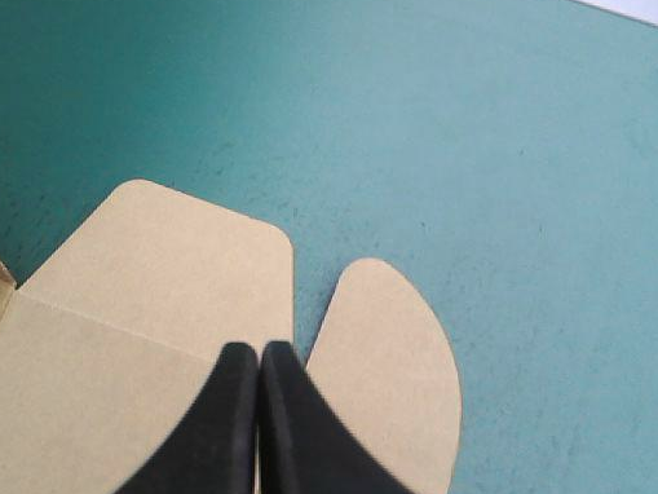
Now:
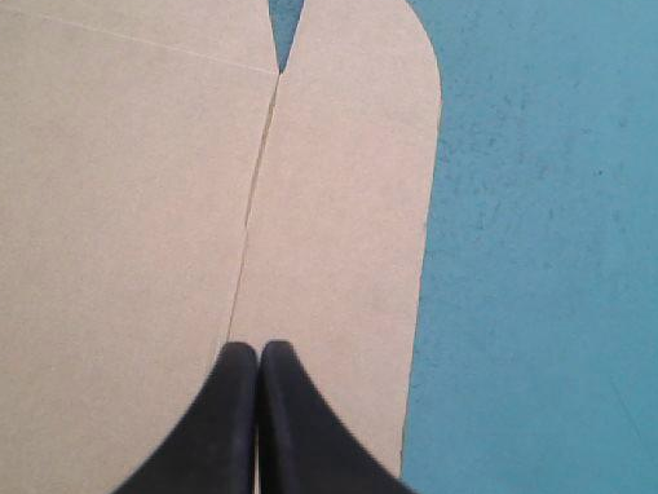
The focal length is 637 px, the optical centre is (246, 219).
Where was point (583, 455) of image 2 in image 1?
out of view
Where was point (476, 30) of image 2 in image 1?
[506, 359]
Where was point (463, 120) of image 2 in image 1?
[479, 473]
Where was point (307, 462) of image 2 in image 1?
on the gripper
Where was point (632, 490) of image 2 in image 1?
out of view
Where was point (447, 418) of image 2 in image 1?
out of view
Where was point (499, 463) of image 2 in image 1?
out of view
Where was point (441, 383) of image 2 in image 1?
out of view
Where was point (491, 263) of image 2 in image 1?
out of view
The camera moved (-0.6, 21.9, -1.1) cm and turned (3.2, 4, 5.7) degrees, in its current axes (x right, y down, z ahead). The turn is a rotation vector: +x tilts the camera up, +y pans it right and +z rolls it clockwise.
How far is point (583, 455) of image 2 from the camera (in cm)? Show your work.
Match in image 1: out of view, so can't triangulate
Estimated depth ≈ 32.0 cm
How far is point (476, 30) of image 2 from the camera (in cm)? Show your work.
Match in image 1: (506, 359)
Lens distortion: small
Without the rotation = (506, 359) rotated by (-3.2, -4, -5.7) degrees = (472, 368)
Parallax in y = 368 − 30 = 338 px
Pixels from centre = 368 − 219 = 149 px
Depth = (focal length × move down − pixels from centre × move ahead) / parallax = (637 × 21.9 − 149 × (-1.1)) / 338 = (13950.3 − (-163.9)) / 338 = 14114.2 / 338 = 41.8 cm
